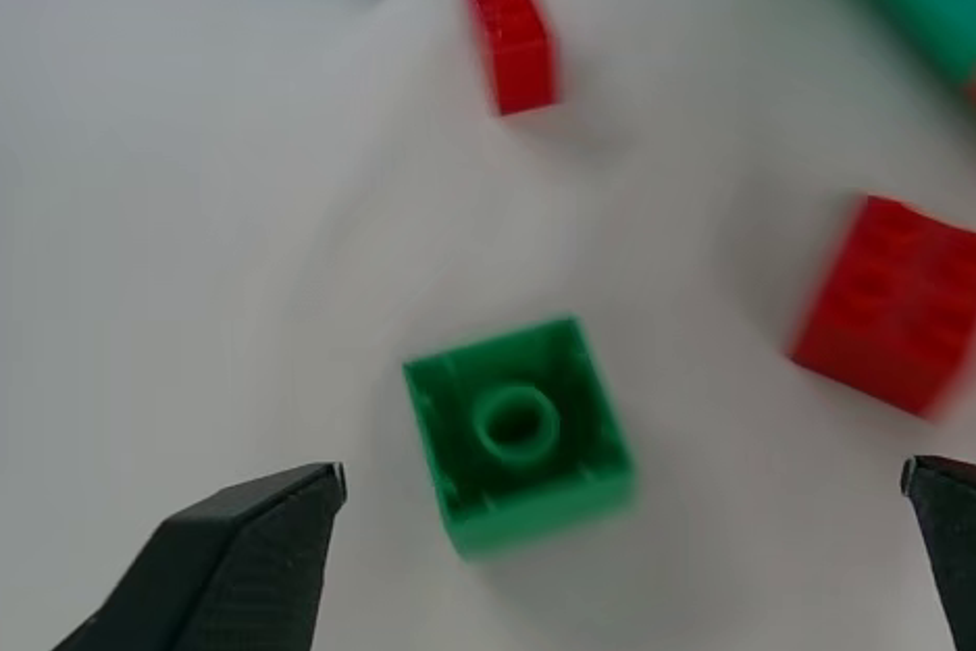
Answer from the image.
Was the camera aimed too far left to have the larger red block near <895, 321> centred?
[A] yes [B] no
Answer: A
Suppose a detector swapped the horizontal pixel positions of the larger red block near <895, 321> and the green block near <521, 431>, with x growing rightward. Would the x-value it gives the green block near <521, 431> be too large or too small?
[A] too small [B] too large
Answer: B
